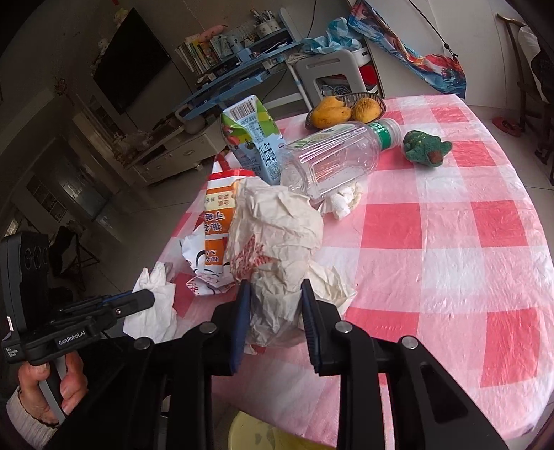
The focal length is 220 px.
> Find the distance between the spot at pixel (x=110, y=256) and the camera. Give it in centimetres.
about 178.2 cm
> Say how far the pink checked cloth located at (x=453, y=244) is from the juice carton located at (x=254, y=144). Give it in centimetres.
about 22.2 cm
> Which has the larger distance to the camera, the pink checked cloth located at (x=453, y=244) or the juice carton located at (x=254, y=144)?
the juice carton
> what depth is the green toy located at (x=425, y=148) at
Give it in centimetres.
about 18.6 cm
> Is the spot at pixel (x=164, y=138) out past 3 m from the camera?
nope
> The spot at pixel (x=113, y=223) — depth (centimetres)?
about 251.8 cm
